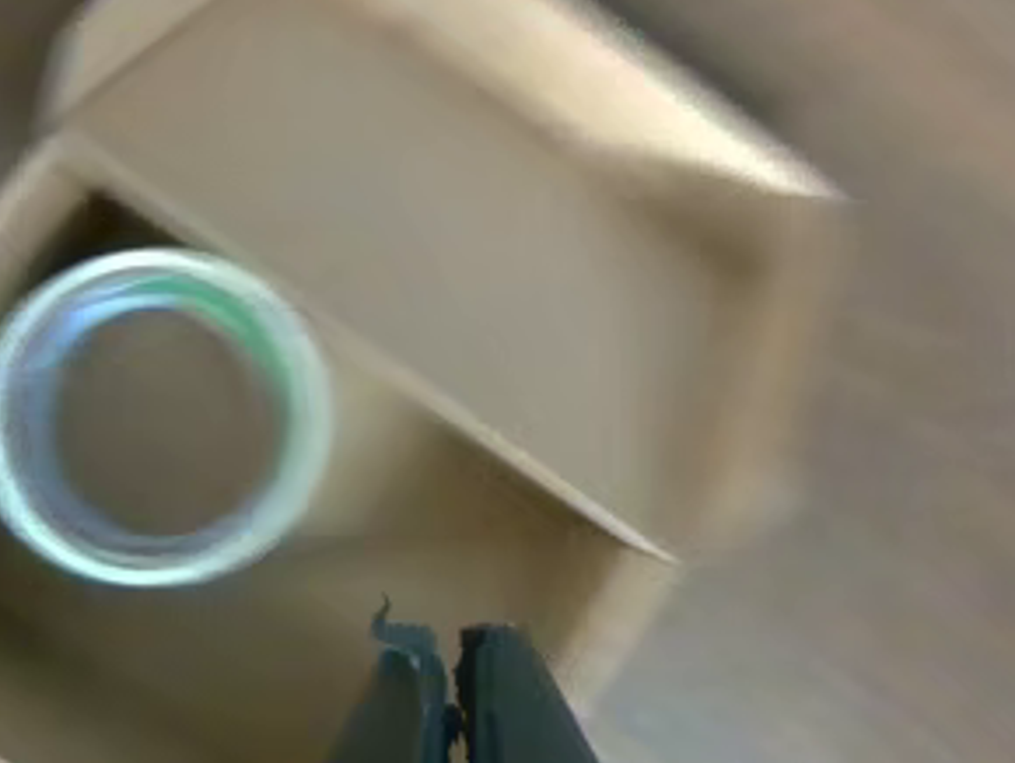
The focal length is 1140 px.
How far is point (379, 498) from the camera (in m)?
0.384
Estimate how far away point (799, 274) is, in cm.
38.1
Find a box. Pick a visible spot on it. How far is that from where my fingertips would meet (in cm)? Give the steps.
Where the fingertips would meet: at (463, 682), depth ≈ 9.5 cm
Box: at (355, 110), depth ≈ 34.6 cm
Forward = object depth - fingertip depth = 34.6 - 9.5 = 25.1 cm
Right of the fingertips ≈ -3.3 cm
Down from the fingertips ≈ -8.2 cm
Distance = sqrt(forward^2 + right^2 + down^2) = sqrt(25.1^2 + (-3.3)^2 + (-8.2)^2) = 26.6 cm
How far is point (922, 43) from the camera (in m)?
0.423
